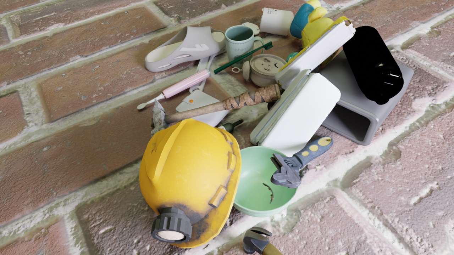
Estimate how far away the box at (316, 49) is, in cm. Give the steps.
Opposite edges: (280, 84), (351, 23)
True size ≈ 22.4 cm
Size in the image = √((351 − 280)² + (84 − 23)²) = 94 px
Focal length ≈ 330 px
Distance = focal length × true size / size in the image = 330 × 22.4 / 94 = 78.6 cm
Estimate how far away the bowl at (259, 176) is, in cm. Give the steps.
Opposite edges: (264, 146), (264, 217)
True size ≈ 14.1 cm
Size in the image = 217 − 146 = 71 px
Distance = focal length × true size / size in the image = 330 × 14.1 / 71 = 65.5 cm
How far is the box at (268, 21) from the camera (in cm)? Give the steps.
Opposite edges: (241, 24), (290, 26)
True size ≈ 15.9 cm
Size in the image = √((290 − 241)² + (26 − 24)²) = 49 px
Distance = focal length × true size / size in the image = 330 × 15.9 / 49 = 107.1 cm
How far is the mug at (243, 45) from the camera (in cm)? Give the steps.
Opposite edges: (225, 44), (264, 44)
True size ≈ 11.3 cm
Size in the image = 264 − 225 = 39 px
Distance = focal length × true size / size in the image = 330 × 11.3 / 39 = 95.6 cm
